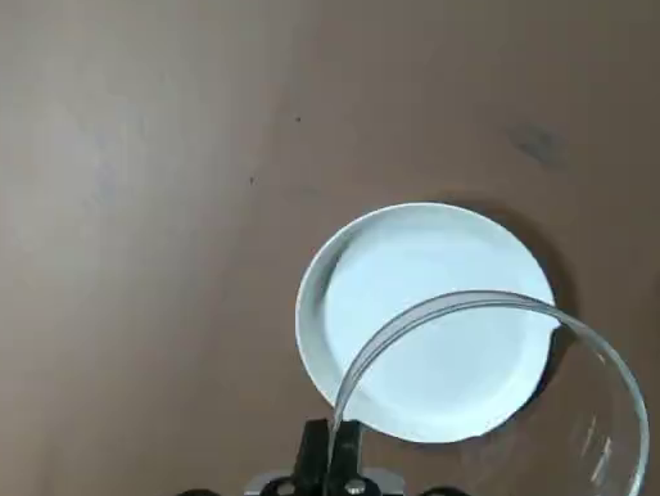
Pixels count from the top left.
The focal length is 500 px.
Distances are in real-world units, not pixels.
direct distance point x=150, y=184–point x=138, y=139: 3.4 centimetres
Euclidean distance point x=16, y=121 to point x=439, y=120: 31.8 centimetres
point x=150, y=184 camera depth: 38.6 centimetres
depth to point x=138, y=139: 38.0 centimetres
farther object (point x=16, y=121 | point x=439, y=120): Point x=16, y=121
